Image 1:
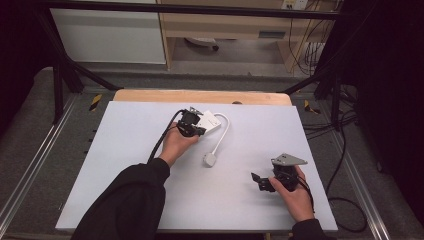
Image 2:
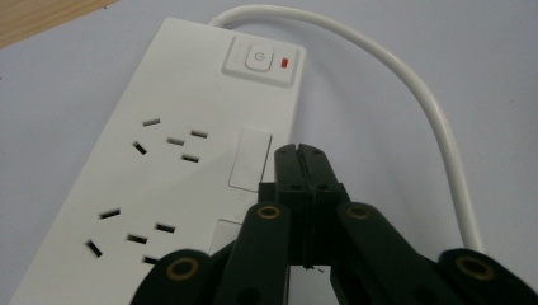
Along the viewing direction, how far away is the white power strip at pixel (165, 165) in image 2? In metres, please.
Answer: approximately 0.120 meters
